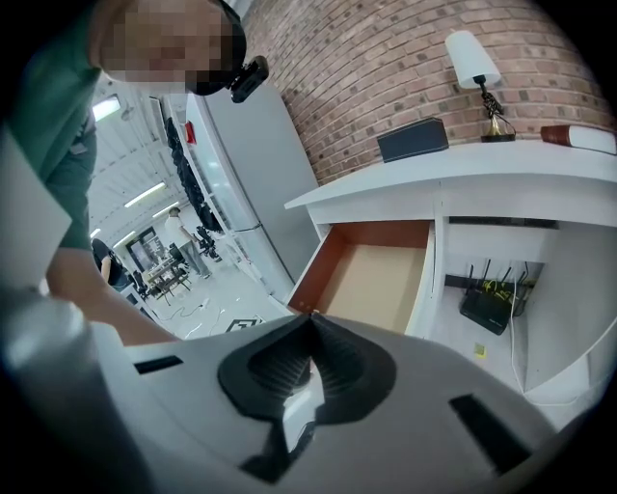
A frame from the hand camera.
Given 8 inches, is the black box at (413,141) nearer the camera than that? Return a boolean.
false

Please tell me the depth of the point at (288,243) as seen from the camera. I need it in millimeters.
approximately 819 millimeters

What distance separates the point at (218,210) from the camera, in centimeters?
approximately 100.4 centimeters

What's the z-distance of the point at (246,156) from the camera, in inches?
approximately 24.7 inches

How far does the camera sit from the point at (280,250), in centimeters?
approximately 78.5 centimeters

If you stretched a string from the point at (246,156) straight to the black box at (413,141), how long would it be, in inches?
approximately 27.4 inches

